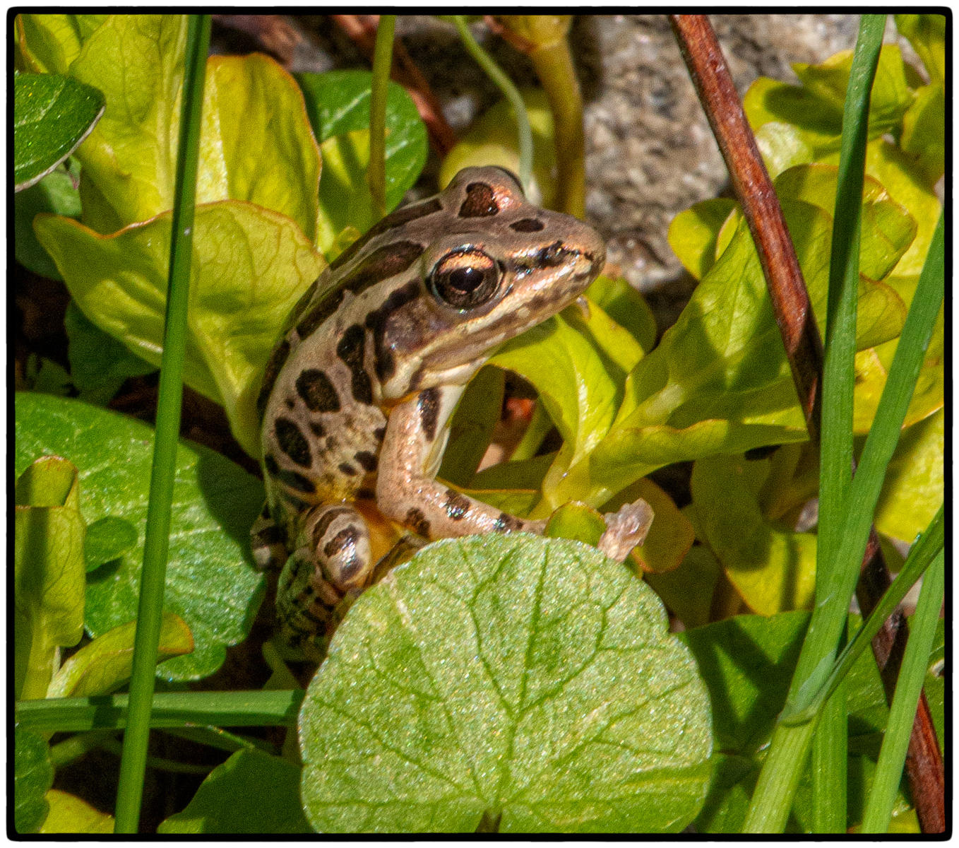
Query: Ranking the baby pickerel frog at <402, 389> and the blade of grass at <167, 434> by distance from the camera, which comes out farther?
Result: the baby pickerel frog
Query: Tell me how far into the scene the dry stick at <803, 372> sits, measured from the camera.
Result: approximately 11 cm
Query: Pixel <280, 115> — depth?
Result: approximately 13 cm
Query: Tell me how far into the scene pixel <193, 552> sits, measured from the camera.
Result: approximately 13 cm
Query: The blade of grass at <167, 434> to pixel <159, 124>, how far?
Result: approximately 4 cm
Query: What distance separates the baby pickerel frog at <402, 389> from the dry stick at <803, 372>?
Result: approximately 4 cm
Query: Need depth of pixel <159, 124> from the camera.
Result: approximately 13 cm
Query: how far away is pixel <133, 60> from the camera in this shot
Result: approximately 13 cm
